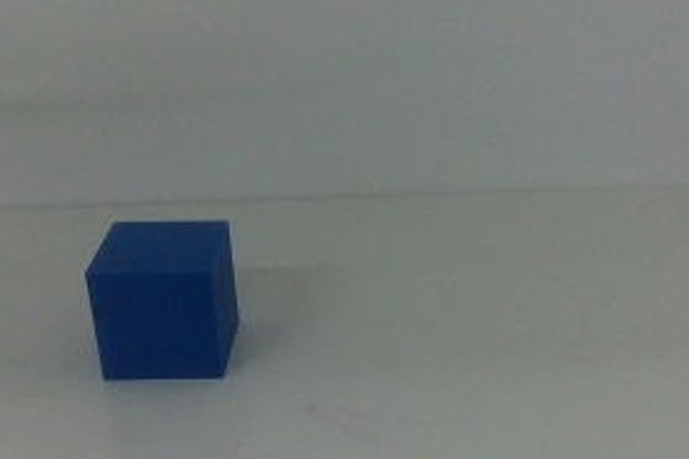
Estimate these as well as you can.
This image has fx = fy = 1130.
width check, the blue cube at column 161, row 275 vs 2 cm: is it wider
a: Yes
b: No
a: Yes
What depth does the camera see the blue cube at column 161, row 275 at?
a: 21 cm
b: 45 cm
b: 45 cm
